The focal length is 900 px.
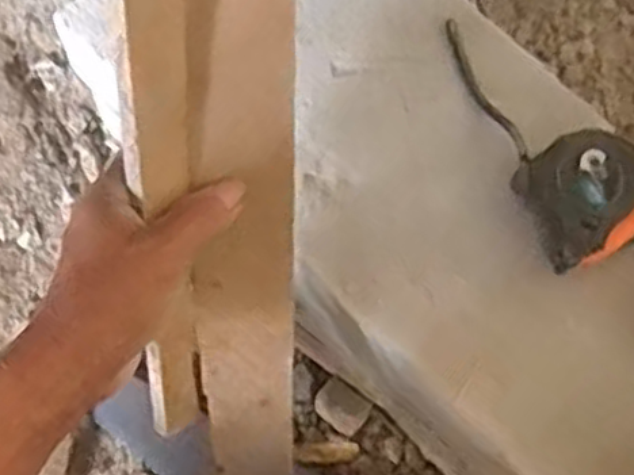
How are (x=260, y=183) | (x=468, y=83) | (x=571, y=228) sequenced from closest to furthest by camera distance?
(x=260, y=183) → (x=571, y=228) → (x=468, y=83)

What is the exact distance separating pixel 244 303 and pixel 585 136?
21.9 centimetres

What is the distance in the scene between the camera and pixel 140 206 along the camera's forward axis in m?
0.40

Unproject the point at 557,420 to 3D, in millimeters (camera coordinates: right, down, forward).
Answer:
(131, 100, 506)

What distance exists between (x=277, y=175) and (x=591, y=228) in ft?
0.59

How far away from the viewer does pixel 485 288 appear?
20.59 inches

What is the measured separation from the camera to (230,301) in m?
0.46

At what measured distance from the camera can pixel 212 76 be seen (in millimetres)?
397

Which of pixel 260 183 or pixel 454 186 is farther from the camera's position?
pixel 454 186

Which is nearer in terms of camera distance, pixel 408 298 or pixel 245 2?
pixel 245 2

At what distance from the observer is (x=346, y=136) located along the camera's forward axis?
54.5cm

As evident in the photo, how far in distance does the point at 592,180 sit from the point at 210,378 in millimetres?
236

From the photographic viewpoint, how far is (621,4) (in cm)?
83.5

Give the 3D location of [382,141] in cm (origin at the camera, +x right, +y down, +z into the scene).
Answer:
(3.9, -5.8, 54.1)

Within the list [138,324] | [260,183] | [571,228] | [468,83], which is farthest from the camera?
[468,83]

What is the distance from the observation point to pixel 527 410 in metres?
0.51

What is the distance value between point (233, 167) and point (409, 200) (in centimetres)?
14.8

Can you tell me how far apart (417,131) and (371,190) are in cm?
4.5

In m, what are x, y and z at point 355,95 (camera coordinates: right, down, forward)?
(0.023, -0.087, 0.549)

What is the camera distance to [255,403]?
48.7cm

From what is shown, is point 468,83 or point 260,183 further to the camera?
point 468,83

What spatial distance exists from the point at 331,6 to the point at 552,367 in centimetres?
25.3

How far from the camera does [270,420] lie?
0.49 metres
